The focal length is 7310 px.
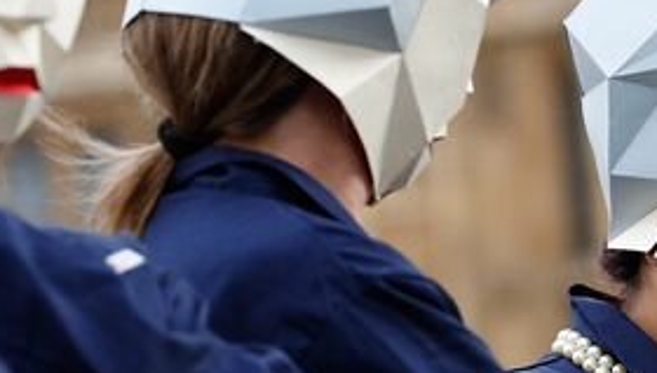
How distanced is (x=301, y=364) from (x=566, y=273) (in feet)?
109

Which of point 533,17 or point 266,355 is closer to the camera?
point 266,355

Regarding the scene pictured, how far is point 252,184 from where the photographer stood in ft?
25.6

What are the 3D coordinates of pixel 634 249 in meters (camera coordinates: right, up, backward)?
(0.40, -0.08, -9.55)

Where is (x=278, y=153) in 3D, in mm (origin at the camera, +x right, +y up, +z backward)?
(-55, 36, -7902)

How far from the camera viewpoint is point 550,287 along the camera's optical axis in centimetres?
4053

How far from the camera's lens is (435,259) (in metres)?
40.2

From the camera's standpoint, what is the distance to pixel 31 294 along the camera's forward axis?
6711 mm

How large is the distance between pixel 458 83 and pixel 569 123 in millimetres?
33482

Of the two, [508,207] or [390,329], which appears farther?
[508,207]

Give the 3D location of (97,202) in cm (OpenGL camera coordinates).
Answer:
(-26, -2, -830)

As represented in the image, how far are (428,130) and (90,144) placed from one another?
1.62 ft

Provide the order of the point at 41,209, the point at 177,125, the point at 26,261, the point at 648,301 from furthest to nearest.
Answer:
the point at 41,209
the point at 648,301
the point at 177,125
the point at 26,261

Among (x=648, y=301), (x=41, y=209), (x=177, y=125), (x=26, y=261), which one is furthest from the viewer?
(x=41, y=209)

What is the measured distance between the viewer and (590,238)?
1611 inches

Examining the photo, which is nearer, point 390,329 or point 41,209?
point 390,329

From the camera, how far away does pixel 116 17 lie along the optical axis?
3662 centimetres

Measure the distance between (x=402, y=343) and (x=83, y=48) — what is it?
110 feet

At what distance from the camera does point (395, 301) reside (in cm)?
759

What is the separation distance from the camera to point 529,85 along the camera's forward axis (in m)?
41.6

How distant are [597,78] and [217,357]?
2.86m

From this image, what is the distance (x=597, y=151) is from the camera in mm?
9754

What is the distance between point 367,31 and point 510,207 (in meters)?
33.4
